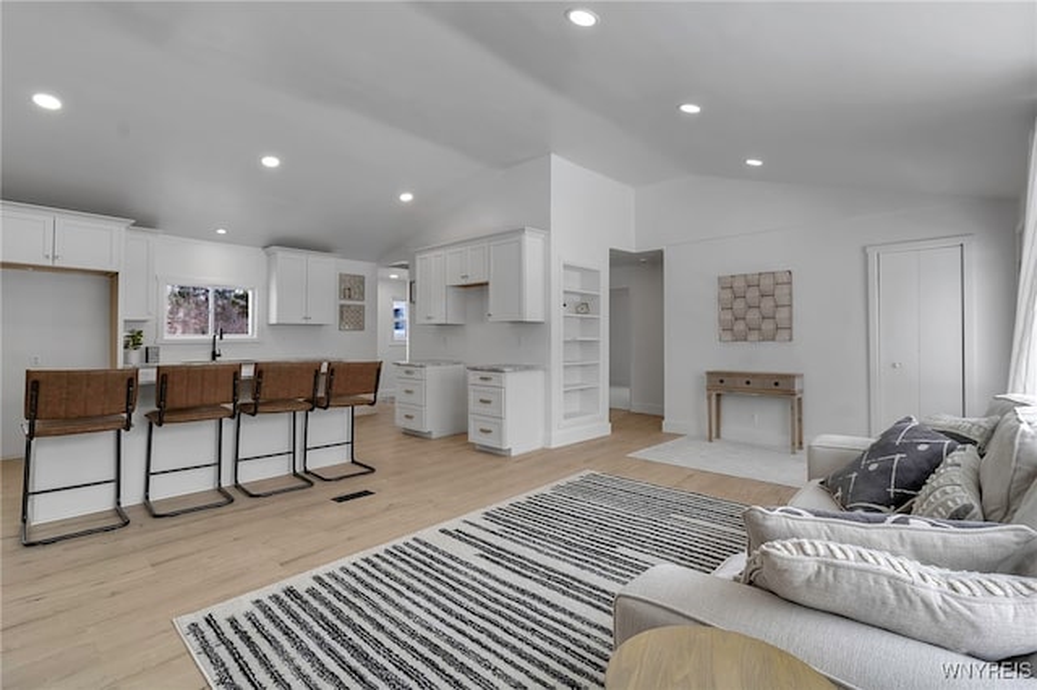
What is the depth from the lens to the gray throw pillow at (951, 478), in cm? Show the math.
Edges: (962, 444), (962, 520)
Real size across the view ≈ 24.6 cm
Size in pixels = 520 − 444 = 76 px
Focal length ≈ 500 px
Distance = focal length × real size ÷ size in pixels = 500 × 24.6 ÷ 76 = 161.8 cm
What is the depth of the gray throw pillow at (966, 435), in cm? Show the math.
Edges: (923, 421), (985, 450)
Real size across the view ≈ 30.7 cm
Size in pixels = √((985 − 923)² + (450 − 421)²) = 68 px
Distance = focal length × real size ÷ size in pixels = 500 × 30.7 ÷ 68 = 225.7 cm
